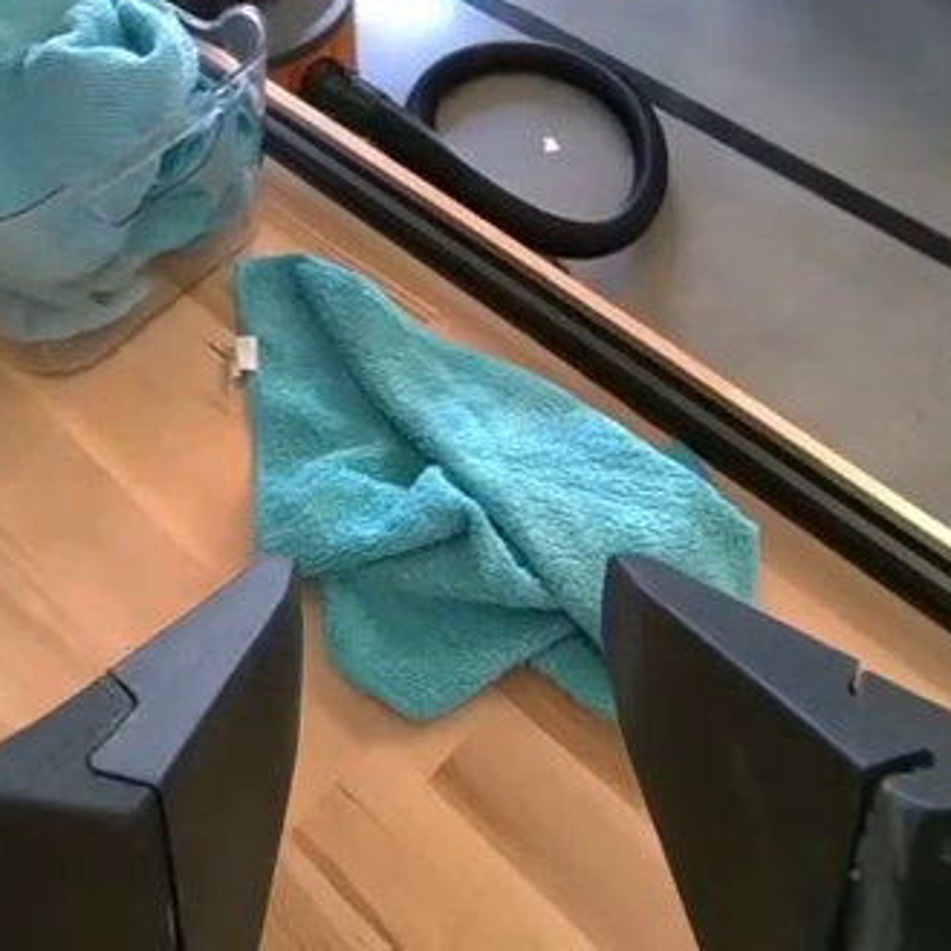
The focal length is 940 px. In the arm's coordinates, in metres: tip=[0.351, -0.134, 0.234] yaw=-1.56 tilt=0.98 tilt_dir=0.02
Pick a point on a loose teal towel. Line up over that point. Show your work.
Loose teal towel: at (463, 504)
Spot straight below the gripper: (417, 920)
Offset right in the image ≈ 0.019 m
Offset up in the image ≈ 0.132 m
Image right, in the arm's axes = (cos(yaw), sin(yaw)) = (cos(-1.56), sin(-1.56)) = (0.011, -1.000)
Image up, in the arm's axes = (-sin(yaw), cos(yaw)) = (1.000, 0.011)
Move = offset right * image right + offset up * image up = 0.019 * (0.011, -1.000) + 0.132 * (1.000, 0.011) = (0.132, -0.018) m
New position = tip + move = (0.351, -0.134) + (0.132, -0.018) = (0.483, -0.152) m
Distance to move = sqrt(0.132^2 + (-0.018)^2) = 0.133 m
Lined up before moving (within 0.02 m)? 0.133 >= 0.02, so no
